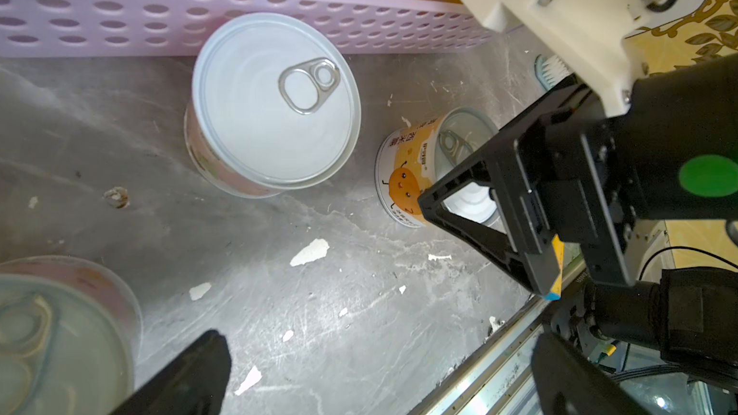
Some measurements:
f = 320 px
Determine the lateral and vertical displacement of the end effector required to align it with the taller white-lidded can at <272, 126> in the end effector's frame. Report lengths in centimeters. It's 4.5 cm to the left and 3.9 cm up in the gripper's frame.
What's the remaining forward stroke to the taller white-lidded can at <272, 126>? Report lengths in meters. It's 0.072 m.
